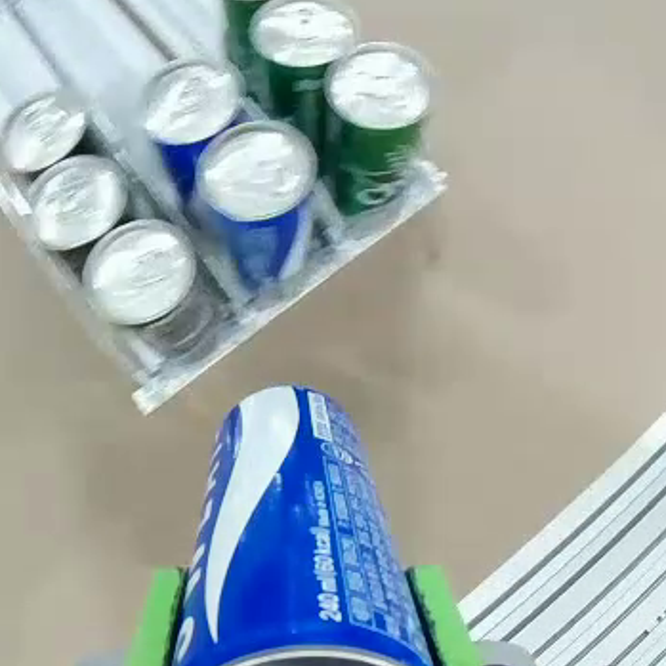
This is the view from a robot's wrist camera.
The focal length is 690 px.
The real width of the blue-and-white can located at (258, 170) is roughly 5.1 centimeters.
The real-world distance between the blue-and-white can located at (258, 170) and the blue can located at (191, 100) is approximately 5.4 centimeters.
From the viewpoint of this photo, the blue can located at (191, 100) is 31.9 centimeters away.
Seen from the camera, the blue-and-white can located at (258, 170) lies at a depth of 31.2 centimeters.
